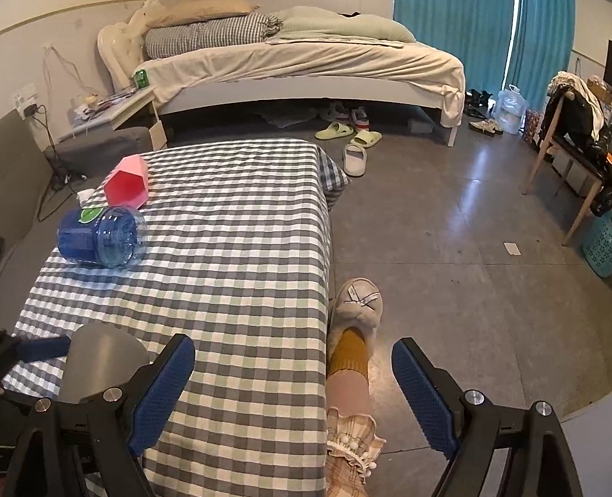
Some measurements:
<question>Could you tell me how far apart point (350, 316) and point (272, 66) really are?</question>
<answer>134.5 centimetres</answer>
<question>Range to point (286, 92)?</question>
<answer>136.8 centimetres</answer>
<question>What is the depth value of point (272, 66)?</question>
<answer>127.3 centimetres</answer>
<question>What's the distance from my viewpoint to point (387, 285)?</question>
<answer>87.5 centimetres</answer>
<question>Which is at a greater distance from the camera, point (350, 316) or point (297, 478)?</question>
<answer>Point (350, 316)</answer>
